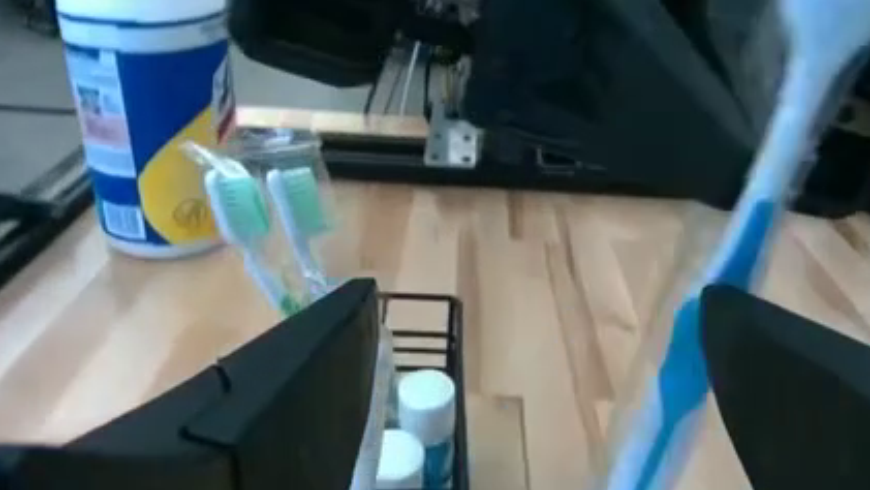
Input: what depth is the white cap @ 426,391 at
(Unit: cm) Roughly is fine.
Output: 34 centimetres.
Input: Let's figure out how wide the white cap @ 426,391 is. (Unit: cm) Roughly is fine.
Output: 3 centimetres.
